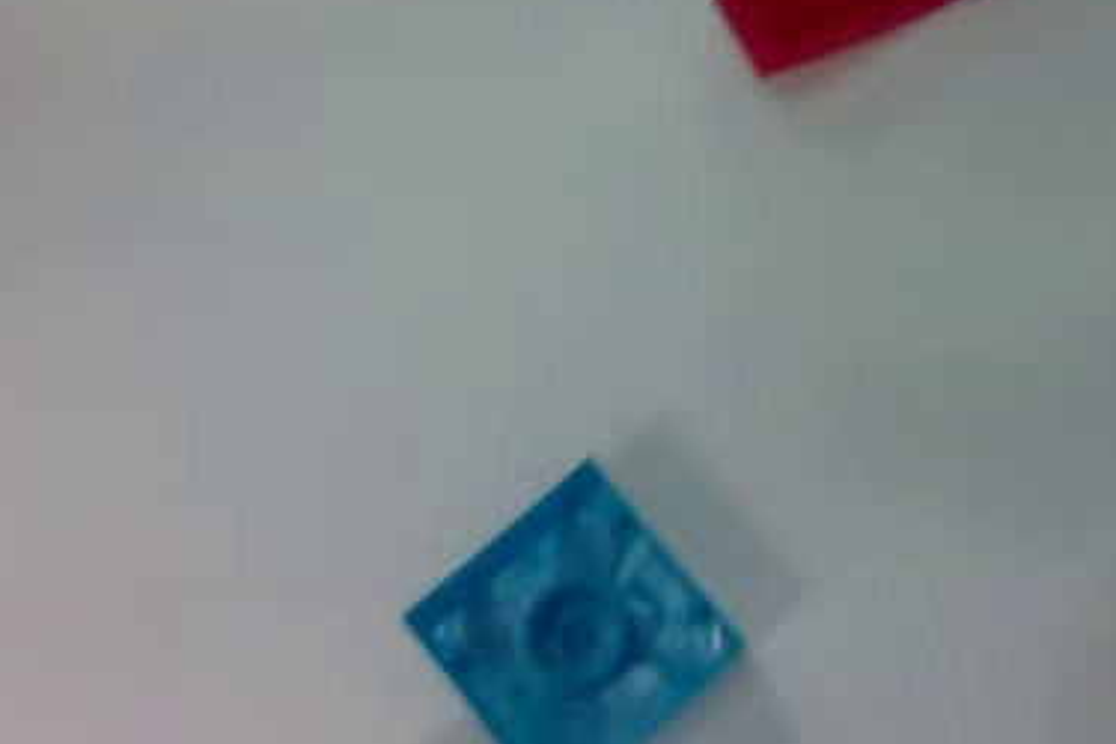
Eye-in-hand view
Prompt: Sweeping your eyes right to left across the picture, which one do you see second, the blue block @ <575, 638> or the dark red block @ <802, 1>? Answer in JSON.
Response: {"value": "the blue block"}

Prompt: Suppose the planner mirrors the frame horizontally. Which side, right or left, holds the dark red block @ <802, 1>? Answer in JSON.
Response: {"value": "left"}

